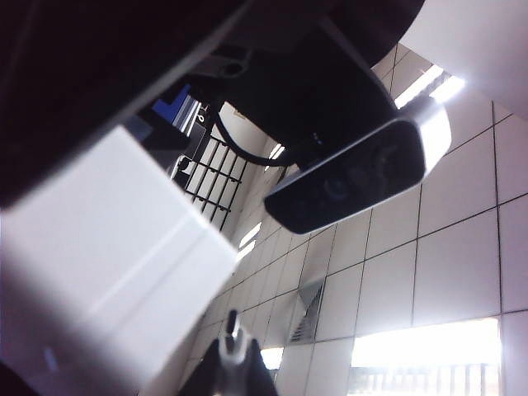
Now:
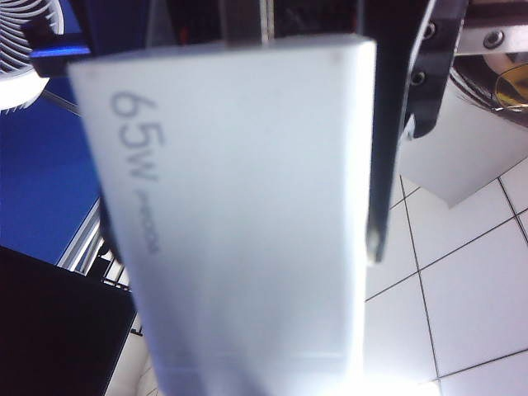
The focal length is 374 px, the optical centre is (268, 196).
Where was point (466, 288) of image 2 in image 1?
out of view
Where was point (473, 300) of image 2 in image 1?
out of view
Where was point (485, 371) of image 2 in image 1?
out of view
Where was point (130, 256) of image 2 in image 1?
moved
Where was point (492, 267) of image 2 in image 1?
out of view
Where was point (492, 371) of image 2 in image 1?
out of view
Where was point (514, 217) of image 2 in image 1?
out of view
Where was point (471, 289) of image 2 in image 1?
out of view
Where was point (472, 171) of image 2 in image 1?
out of view
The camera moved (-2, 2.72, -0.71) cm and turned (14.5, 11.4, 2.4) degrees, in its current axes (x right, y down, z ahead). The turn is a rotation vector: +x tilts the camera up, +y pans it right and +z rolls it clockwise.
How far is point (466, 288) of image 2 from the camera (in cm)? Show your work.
In image 1: out of view, so can't triangulate
Depth ≈ 153.9 cm
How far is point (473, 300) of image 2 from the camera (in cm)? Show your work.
In image 1: out of view, so can't triangulate
Depth ≈ 148.4 cm
